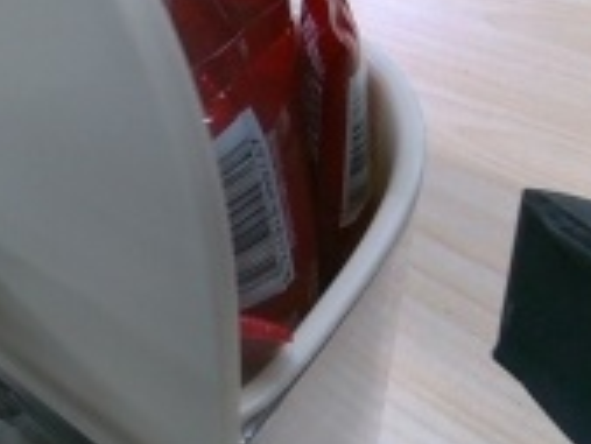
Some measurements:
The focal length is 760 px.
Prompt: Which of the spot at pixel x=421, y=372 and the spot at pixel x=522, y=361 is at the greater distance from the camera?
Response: spot at pixel x=421, y=372

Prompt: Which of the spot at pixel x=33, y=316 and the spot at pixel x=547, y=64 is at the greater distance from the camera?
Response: spot at pixel x=547, y=64

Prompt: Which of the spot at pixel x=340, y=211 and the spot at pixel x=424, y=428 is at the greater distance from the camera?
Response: spot at pixel x=424, y=428

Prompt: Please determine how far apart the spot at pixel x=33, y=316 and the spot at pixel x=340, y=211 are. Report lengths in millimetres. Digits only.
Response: 55

